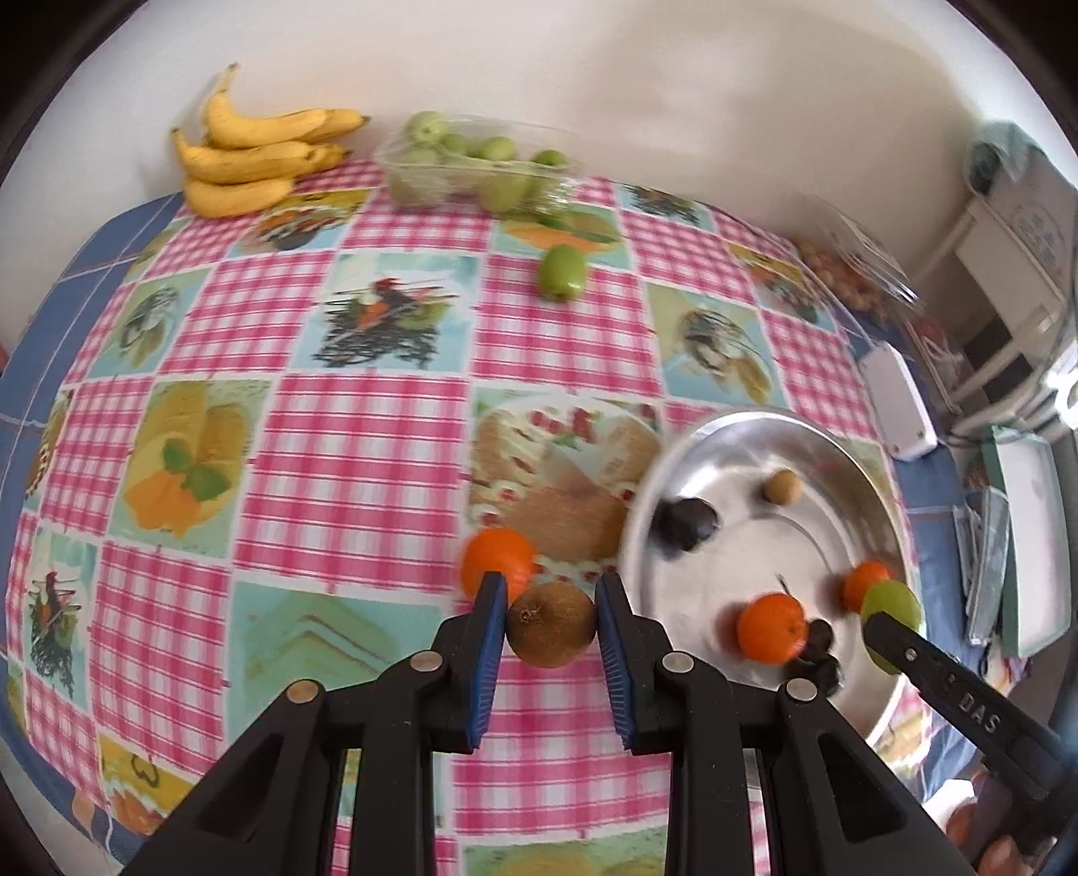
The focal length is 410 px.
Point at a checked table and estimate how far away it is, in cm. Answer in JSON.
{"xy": [337, 459], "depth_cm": 20.4}
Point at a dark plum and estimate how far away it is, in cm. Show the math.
Location: (686, 526)
Edges: (664, 541), (705, 501)
Size in pixels = √((705 − 664)² + (541 − 501)²) = 57 px
True size ≈ 3.1 cm
Depth = focal length × true size ÷ size in pixels = 410 × 3.1 ÷ 57 = 22.3 cm
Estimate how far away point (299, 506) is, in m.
0.19
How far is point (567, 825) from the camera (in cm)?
14.8
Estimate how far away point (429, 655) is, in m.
0.07
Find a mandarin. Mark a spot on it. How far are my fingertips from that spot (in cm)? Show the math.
Where the fingertips would meet: pixel (545, 582), depth ≈ 13.1 cm
Mandarin: pixel (497, 560), depth ≈ 17.0 cm
Forward = object depth − fingertip depth = 17.0 − 13.1 = 3.9 cm
Right of the fingertips ≈ -2.0 cm
Down from the fingertips ≈ 0.1 cm
Total distance = √(forward² + right² + down²) = √(3.9² + (-2.0)² + 0.1²) = 4.4 cm
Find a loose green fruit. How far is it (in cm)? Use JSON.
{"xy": [561, 271], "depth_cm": 25.3}
